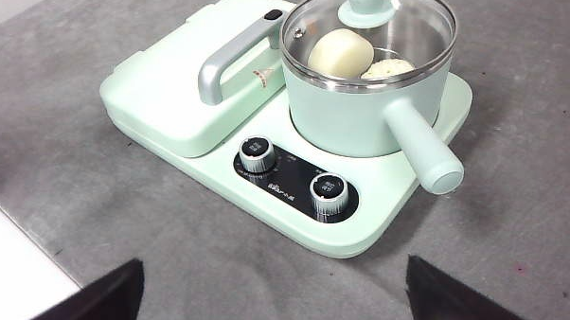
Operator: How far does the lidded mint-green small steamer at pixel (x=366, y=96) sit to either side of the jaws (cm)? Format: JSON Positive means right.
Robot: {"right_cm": 7.5}
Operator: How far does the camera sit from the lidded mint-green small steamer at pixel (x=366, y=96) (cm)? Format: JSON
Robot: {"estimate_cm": 34.9}
